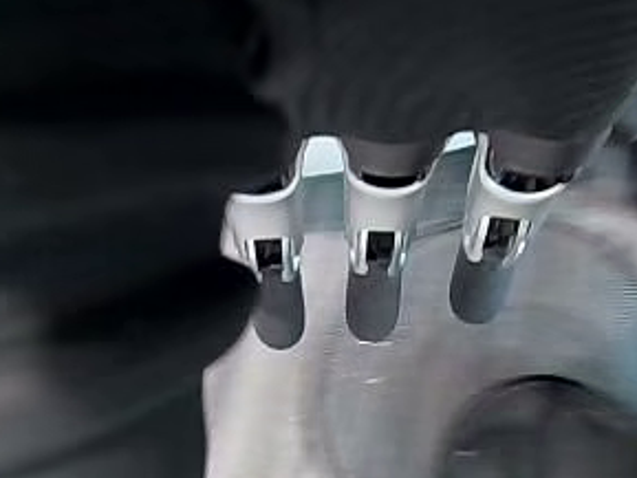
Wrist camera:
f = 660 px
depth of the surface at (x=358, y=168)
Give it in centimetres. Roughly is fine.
12cm
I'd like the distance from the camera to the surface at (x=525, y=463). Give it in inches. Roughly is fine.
22in
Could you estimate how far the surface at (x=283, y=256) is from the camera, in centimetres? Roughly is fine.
14cm
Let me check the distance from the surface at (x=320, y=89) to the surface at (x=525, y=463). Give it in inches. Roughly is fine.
22in
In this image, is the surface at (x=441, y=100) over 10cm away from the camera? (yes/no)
No
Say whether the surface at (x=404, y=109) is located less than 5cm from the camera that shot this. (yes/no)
No
